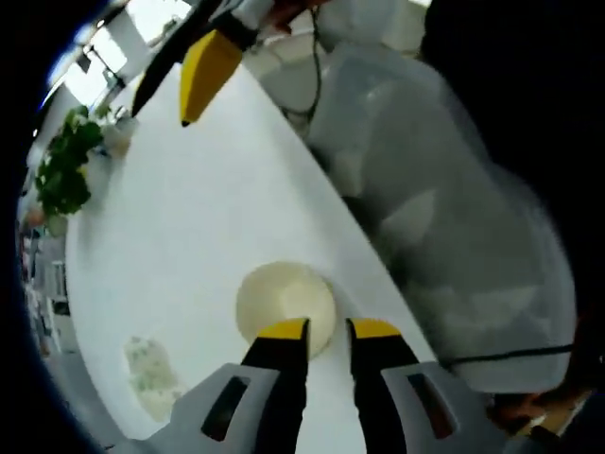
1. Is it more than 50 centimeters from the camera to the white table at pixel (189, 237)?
no
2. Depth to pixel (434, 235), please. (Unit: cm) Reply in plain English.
I'd estimate 19.7 centimeters.
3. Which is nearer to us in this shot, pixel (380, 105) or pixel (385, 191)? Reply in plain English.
Pixel (380, 105) sits closer.
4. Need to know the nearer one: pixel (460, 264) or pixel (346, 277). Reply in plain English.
Pixel (460, 264), by the look of it.
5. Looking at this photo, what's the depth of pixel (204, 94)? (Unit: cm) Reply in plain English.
Roughly 6.4 centimeters.
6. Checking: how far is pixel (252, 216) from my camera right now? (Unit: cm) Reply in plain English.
Roughly 24.9 centimeters from the viewpoint.
